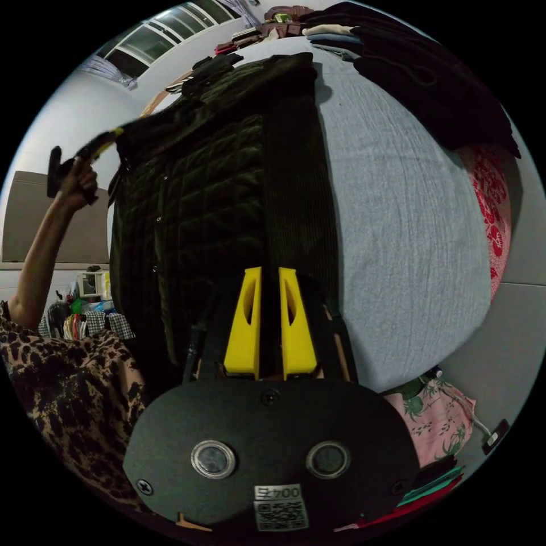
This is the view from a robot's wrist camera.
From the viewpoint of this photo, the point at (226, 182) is 8 inches away.
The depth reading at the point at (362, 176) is 6 inches.
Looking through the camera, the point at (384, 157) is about 5 inches away.
